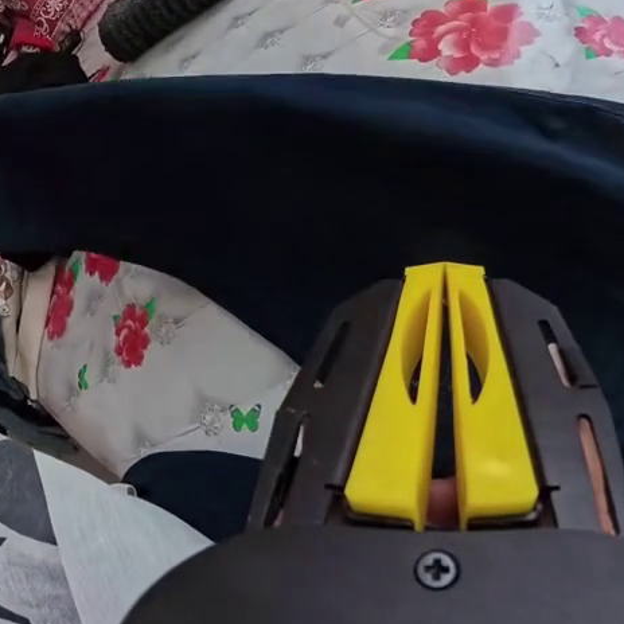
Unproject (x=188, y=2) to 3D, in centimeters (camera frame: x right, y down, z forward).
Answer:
(-29.1, -58.9, 59.3)

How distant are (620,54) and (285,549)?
470mm

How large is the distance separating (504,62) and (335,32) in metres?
0.244

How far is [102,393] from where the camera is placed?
535 millimetres

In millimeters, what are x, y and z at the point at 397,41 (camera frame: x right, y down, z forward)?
(84, -327, 376)

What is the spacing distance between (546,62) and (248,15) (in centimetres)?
52.0

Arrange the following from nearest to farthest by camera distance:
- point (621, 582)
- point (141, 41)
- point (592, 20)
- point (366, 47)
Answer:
point (621, 582) < point (592, 20) < point (366, 47) < point (141, 41)

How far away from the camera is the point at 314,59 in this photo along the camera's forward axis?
434mm

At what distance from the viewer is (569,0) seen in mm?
272

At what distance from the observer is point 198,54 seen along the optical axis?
1.932 ft

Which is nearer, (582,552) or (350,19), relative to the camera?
(582,552)

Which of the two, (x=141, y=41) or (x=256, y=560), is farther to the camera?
(x=141, y=41)

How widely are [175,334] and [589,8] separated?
634 mm

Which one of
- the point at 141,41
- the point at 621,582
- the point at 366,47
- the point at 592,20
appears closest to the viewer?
the point at 621,582

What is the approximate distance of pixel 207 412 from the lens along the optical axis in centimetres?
41.6

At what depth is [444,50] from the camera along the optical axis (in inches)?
13.43

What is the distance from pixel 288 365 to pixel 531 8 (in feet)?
1.600

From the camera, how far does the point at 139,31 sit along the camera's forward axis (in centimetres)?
64.0

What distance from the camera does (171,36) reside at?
671 millimetres

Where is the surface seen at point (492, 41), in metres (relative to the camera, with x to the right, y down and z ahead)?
(0.182, -0.301, 0.314)

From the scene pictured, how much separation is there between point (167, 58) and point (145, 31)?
0.330 feet

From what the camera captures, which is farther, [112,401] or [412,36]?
[112,401]

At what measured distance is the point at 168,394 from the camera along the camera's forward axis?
0.456 meters
